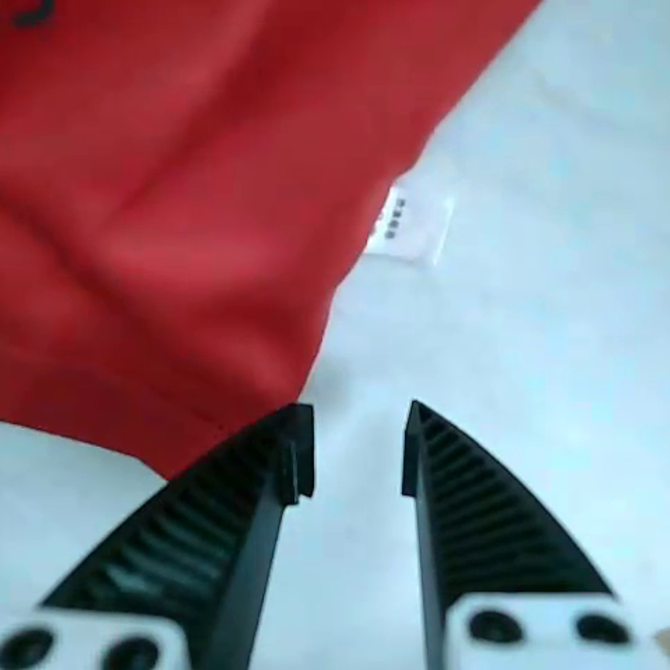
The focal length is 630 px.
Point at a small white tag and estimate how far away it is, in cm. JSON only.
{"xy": [411, 226], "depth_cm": 12.4}
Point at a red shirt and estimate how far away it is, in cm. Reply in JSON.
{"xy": [144, 182], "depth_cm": 11.8}
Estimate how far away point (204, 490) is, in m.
0.103
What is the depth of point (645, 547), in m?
0.164
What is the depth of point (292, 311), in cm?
13.1
